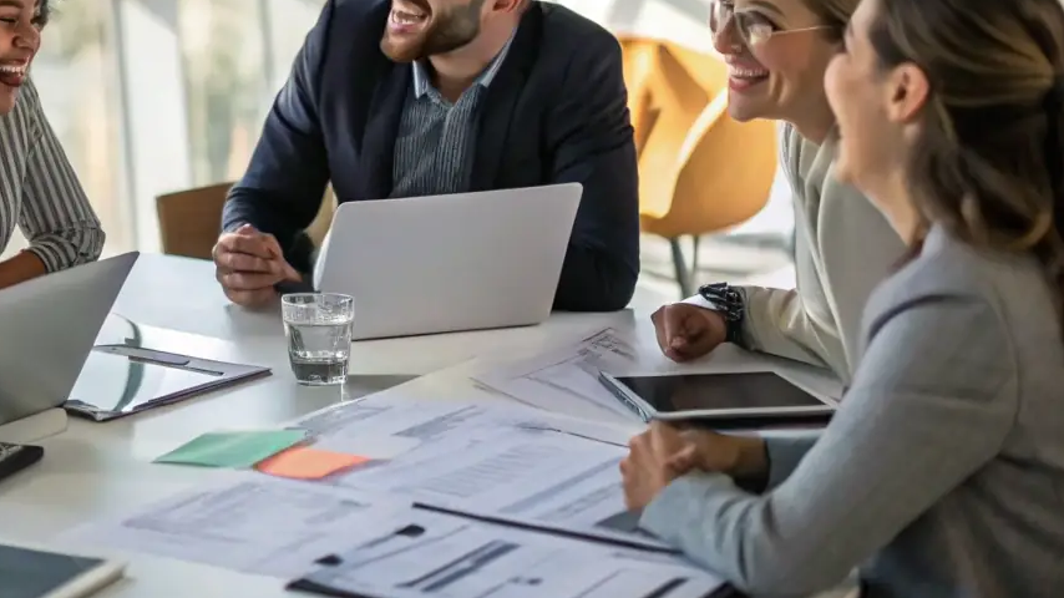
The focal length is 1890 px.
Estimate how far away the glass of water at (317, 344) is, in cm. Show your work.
Edge pixels: (317, 292), (317, 386)
True size ≈ 12.6 cm
Apparent size = 386 − 292 = 94 px
Depth = focal length × true size ÷ apparent size = 1890 × 12.6 ÷ 94 = 253.3 cm
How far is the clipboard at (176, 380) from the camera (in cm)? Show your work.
Edge pixels: (64, 402), (271, 372)
True size ≈ 28.2 cm
Apparent size = √((271 − 64)² + (402 − 372)²) = 209 px
Depth = focal length × true size ÷ apparent size = 1890 × 28.2 ÷ 209 = 255.0 cm
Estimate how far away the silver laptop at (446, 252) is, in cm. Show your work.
Edge pixels: (313, 277), (565, 254)
True size ≈ 36.7 cm
Apparent size = √((565 − 313)² + (277 − 254)²) = 253 px
Depth = focal length × true size ÷ apparent size = 1890 × 36.7 ÷ 253 = 274.2 cm
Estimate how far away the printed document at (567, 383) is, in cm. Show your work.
Edge pixels: (476, 382), (631, 411)
True size ≈ 21.1 cm
Apparent size = √((631 − 476)² + (411 − 382)²) = 158 px
Depth = focal length × true size ÷ apparent size = 1890 × 21.1 ÷ 158 = 252.4 cm
